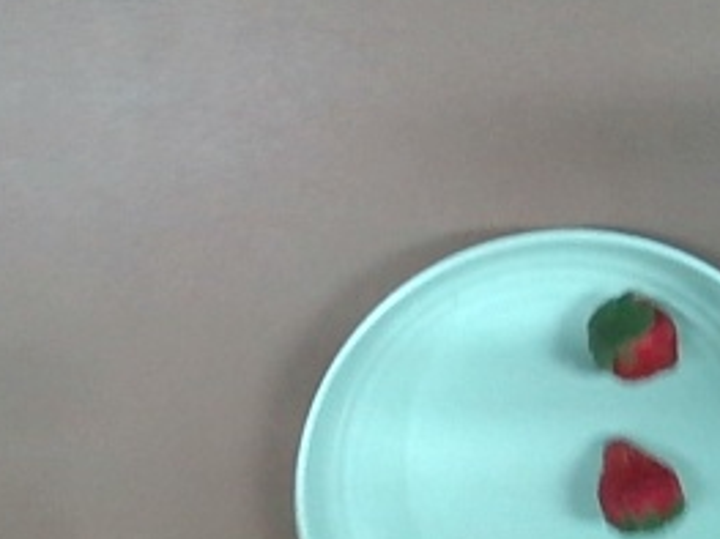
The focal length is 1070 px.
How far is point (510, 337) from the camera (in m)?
0.403
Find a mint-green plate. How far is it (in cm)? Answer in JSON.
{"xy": [461, 417], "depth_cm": 41.0}
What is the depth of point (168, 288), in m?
0.408
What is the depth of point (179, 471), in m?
0.421
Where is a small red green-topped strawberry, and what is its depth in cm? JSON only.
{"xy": [633, 335], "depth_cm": 37.0}
